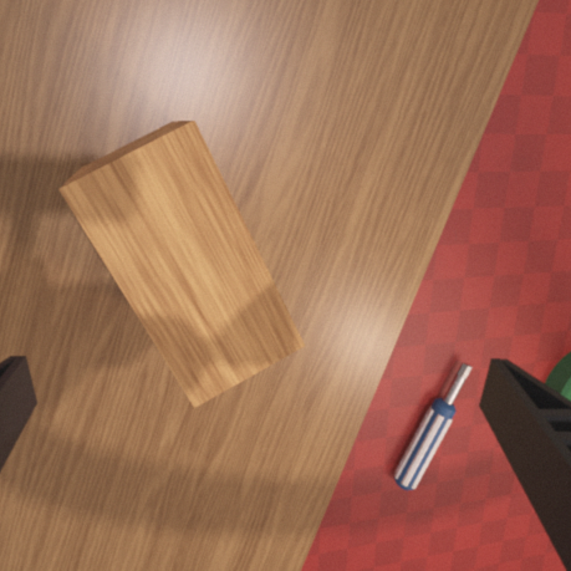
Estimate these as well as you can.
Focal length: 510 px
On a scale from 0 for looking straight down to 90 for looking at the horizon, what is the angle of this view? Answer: around 25 degrees
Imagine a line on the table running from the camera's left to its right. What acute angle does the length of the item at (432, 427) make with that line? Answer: around 65 degrees
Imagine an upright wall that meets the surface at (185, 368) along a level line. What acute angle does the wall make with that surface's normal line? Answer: around 0 degrees
